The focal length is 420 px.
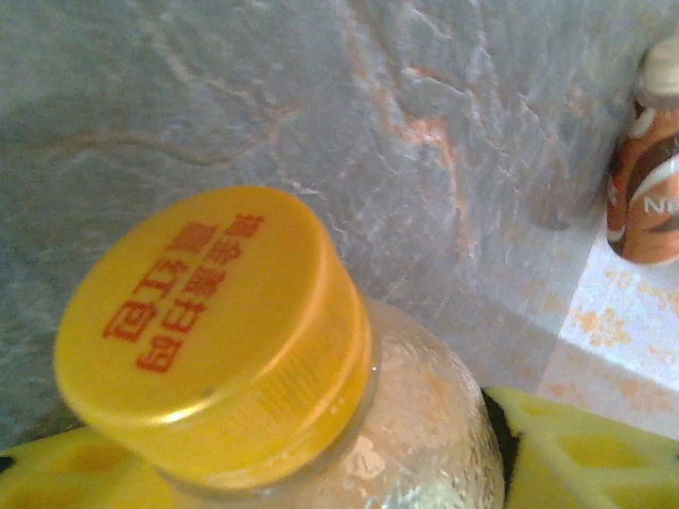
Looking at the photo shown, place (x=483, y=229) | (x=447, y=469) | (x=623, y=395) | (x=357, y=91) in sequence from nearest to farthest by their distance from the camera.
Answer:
1. (x=447, y=469)
2. (x=357, y=91)
3. (x=483, y=229)
4. (x=623, y=395)

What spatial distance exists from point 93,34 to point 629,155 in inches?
12.70

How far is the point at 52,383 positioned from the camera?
69 millimetres

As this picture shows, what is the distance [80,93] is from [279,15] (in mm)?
35

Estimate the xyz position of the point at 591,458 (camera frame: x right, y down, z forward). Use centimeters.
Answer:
(4.0, 3.1, 6.4)

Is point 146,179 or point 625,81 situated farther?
point 625,81

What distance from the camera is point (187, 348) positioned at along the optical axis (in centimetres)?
5.0

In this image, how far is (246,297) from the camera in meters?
0.053

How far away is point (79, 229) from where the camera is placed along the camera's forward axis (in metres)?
0.062

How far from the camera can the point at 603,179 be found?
0.306m

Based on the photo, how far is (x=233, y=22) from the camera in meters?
0.065

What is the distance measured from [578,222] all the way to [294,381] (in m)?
0.320

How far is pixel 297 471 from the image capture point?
2.19 inches

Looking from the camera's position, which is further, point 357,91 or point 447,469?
point 357,91

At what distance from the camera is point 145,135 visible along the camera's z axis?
0.063 m

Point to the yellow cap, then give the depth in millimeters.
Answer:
(203, 330), 51 millimeters

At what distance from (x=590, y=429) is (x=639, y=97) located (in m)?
0.264

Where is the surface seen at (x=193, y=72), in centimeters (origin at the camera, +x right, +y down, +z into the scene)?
(-2.2, -2.8, 6.4)
